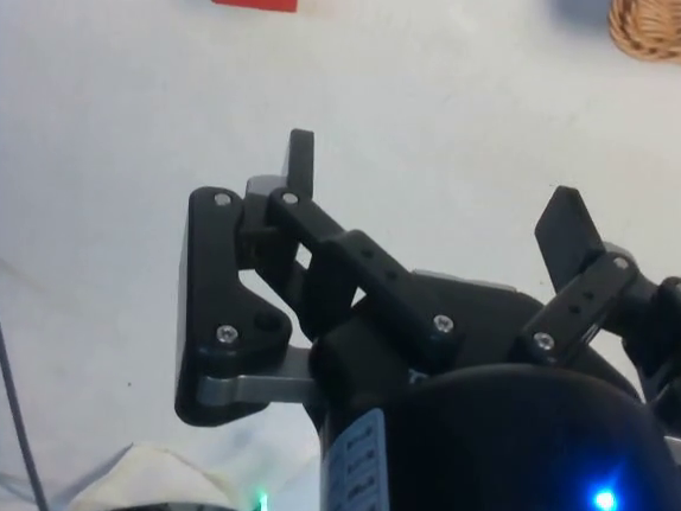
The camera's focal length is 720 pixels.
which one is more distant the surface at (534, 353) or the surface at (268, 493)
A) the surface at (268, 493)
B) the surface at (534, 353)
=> A) the surface at (268, 493)
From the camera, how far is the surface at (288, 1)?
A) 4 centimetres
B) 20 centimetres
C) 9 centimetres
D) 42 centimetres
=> D) 42 centimetres
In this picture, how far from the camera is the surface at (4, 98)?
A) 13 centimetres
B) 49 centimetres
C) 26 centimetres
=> B) 49 centimetres
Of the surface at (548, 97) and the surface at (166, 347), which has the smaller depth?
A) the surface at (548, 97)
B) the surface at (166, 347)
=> A) the surface at (548, 97)
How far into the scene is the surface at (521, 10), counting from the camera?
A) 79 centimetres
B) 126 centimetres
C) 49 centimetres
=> C) 49 centimetres
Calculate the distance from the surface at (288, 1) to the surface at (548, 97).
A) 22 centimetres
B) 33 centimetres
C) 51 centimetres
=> A) 22 centimetres
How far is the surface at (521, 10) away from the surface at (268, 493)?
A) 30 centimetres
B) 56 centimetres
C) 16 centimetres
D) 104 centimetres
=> B) 56 centimetres
